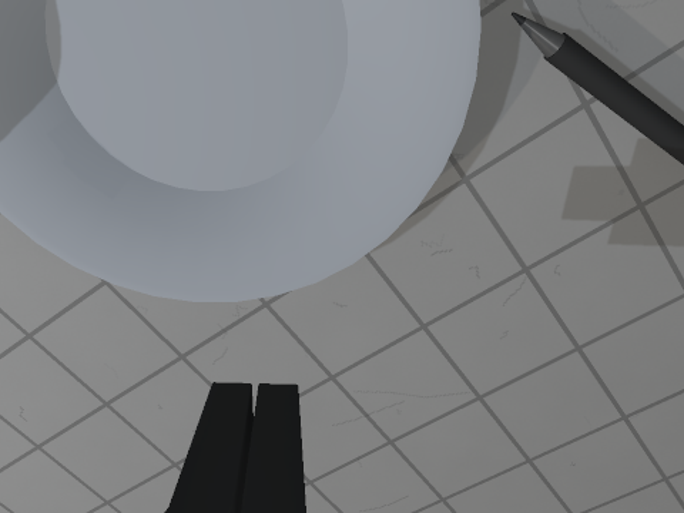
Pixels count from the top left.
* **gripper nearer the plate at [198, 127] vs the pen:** the plate
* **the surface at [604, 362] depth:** 21.9 cm
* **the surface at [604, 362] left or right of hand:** right
